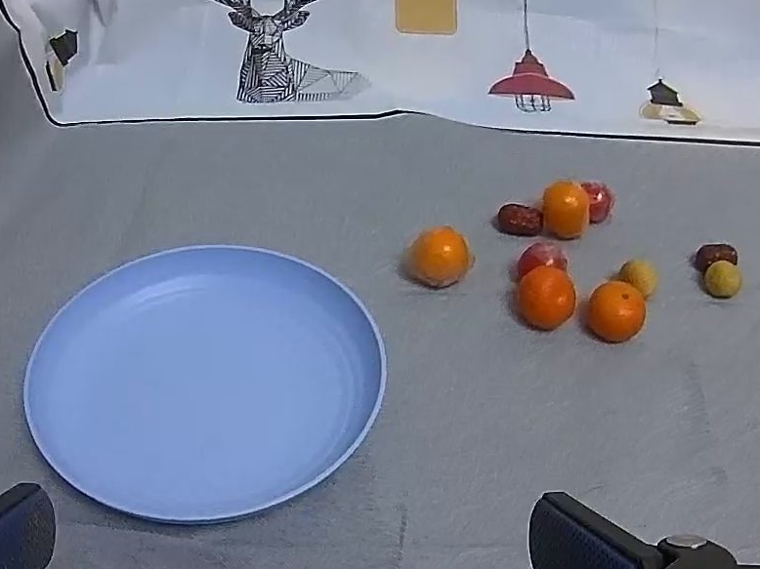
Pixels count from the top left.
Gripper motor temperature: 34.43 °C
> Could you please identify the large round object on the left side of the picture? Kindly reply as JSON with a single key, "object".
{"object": "blue plate"}
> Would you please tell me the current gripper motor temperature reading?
The gripper motor temperature reads 34.43 °C.
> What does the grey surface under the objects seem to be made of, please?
It seems to be made of fabric.
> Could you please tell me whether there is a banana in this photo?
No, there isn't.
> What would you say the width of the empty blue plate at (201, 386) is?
20.1 centimetres
